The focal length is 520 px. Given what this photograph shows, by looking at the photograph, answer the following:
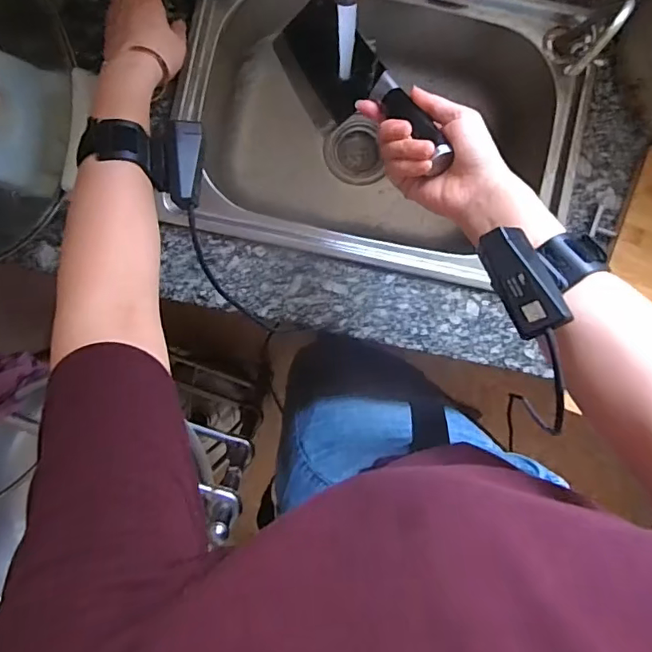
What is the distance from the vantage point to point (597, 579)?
0.250m

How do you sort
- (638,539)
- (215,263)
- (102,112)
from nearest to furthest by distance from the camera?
(638,539)
(102,112)
(215,263)

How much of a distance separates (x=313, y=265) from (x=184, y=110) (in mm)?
237

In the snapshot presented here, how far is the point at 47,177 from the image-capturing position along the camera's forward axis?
21.80 inches

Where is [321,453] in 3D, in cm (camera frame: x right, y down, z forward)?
(-1.0, 13.0, 59.3)

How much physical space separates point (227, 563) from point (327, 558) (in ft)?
0.147

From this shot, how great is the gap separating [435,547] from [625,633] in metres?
0.074

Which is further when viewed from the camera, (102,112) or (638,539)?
(102,112)

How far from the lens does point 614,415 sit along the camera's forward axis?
13.45 inches

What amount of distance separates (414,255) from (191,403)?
745 mm

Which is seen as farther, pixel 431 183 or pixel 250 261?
pixel 250 261

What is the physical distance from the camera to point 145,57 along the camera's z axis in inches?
15.61

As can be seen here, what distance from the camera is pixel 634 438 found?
0.335m

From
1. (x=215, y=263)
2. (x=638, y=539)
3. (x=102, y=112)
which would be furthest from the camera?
(x=215, y=263)

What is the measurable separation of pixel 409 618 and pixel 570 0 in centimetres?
66.6

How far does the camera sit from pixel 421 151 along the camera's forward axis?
393 millimetres

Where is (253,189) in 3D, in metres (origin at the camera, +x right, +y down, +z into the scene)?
(-0.113, -0.212, 0.742)

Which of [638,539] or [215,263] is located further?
[215,263]

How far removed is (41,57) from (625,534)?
667 millimetres

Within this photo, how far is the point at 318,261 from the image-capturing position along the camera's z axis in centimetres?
60.1

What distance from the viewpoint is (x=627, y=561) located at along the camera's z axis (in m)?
0.262

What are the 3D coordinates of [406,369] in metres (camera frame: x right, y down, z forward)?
(0.135, 0.063, 0.938)

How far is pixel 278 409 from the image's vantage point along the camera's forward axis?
941 millimetres
